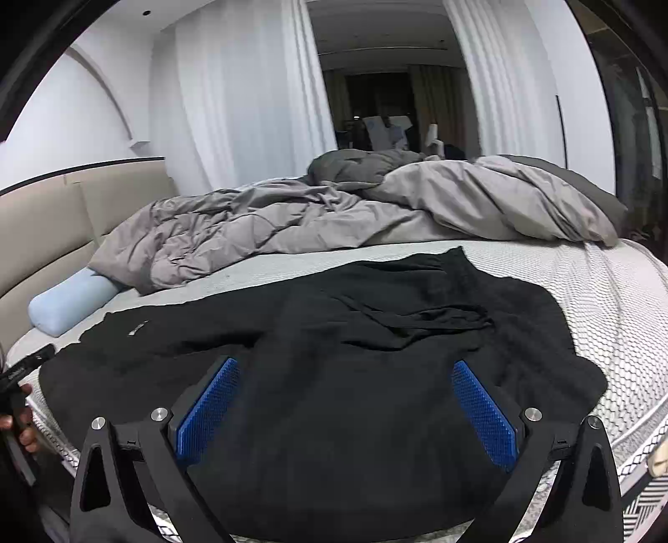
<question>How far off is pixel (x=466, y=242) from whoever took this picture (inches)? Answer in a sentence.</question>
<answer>Pixel (x=466, y=242) is at a depth of 22.0 in.</answer>
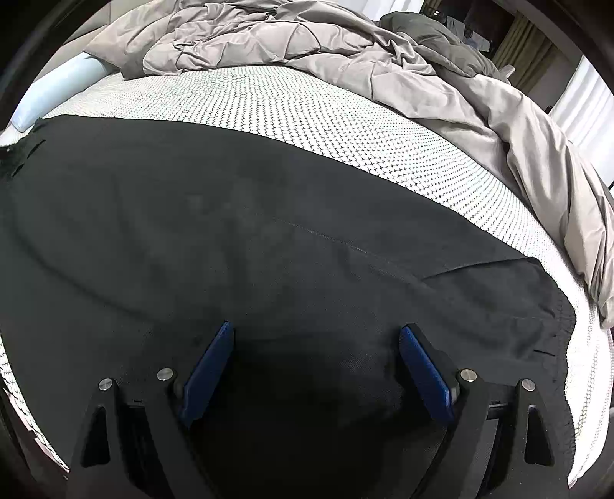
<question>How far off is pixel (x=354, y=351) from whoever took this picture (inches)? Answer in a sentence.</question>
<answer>Pixel (x=354, y=351) is at a depth of 4.3 in.</answer>
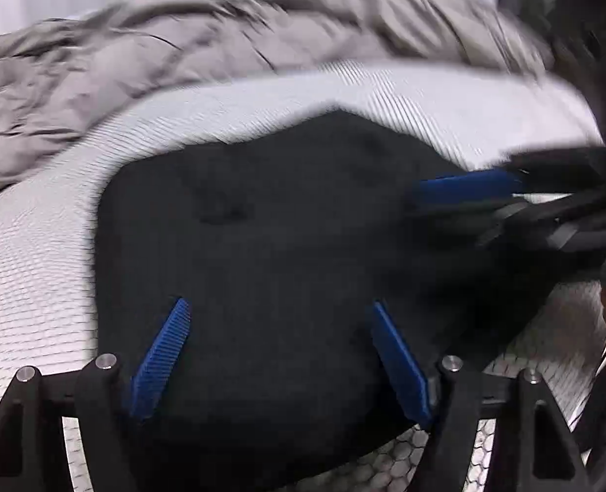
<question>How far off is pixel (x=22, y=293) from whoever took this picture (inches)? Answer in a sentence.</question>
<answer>Pixel (x=22, y=293) is at a depth of 7.2 in.</answer>
